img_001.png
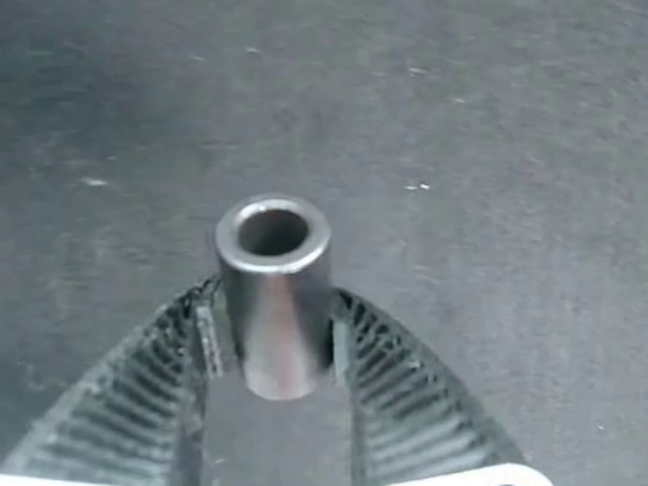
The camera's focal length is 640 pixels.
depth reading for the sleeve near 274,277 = 102 millimetres.
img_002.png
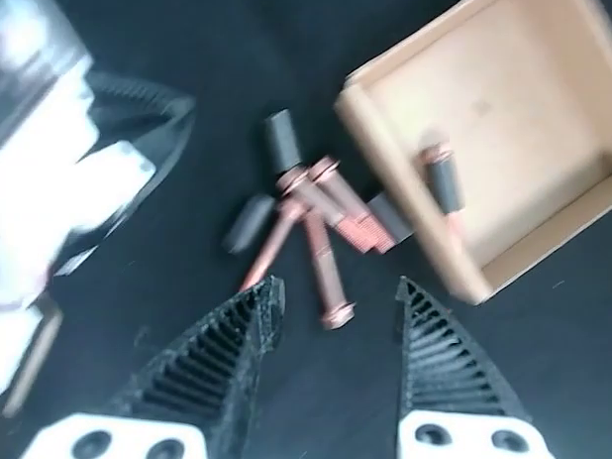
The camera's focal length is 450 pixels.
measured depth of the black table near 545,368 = 316 millimetres.
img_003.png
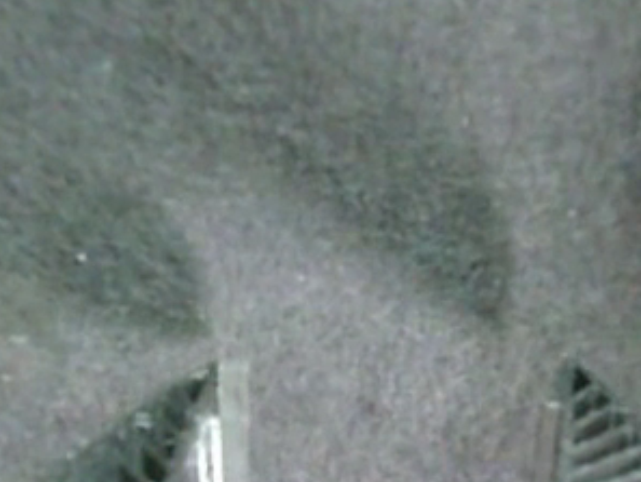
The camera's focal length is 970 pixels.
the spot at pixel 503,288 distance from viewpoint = 135 millimetres.
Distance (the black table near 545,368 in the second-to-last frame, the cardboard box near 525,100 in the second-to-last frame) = 190 millimetres.
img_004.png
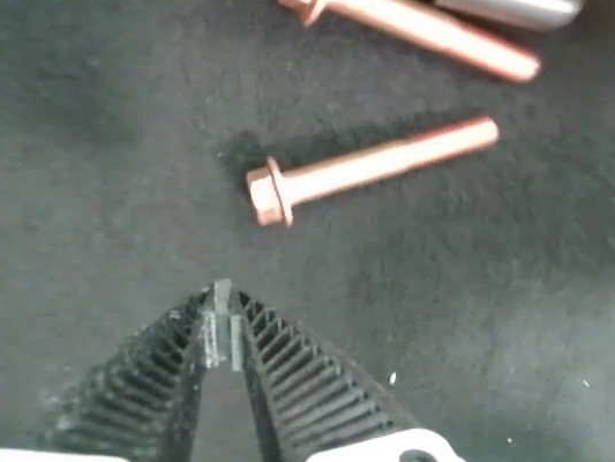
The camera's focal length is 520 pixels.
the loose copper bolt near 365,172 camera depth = 158 millimetres.
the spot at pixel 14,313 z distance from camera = 173 millimetres.
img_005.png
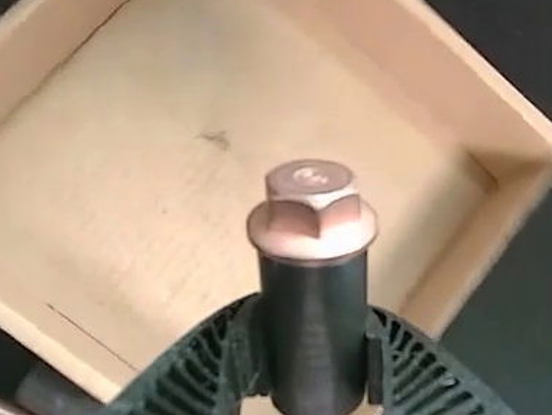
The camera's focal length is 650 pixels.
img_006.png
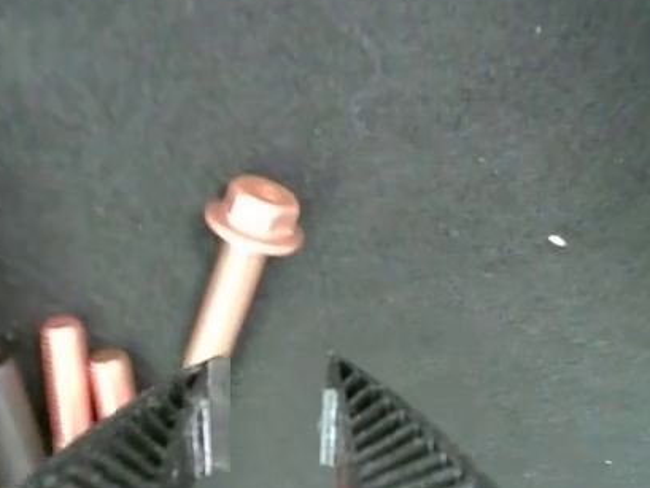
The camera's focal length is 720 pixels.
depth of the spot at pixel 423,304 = 194 millimetres.
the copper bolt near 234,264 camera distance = 165 millimetres.
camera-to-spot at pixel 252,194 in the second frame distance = 293 millimetres.
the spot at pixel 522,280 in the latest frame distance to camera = 197 millimetres.
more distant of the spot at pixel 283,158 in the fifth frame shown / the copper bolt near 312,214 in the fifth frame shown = The spot at pixel 283,158 in the fifth frame shown.
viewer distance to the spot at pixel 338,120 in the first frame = 185 millimetres.
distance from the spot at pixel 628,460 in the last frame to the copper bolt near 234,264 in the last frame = 160 millimetres.
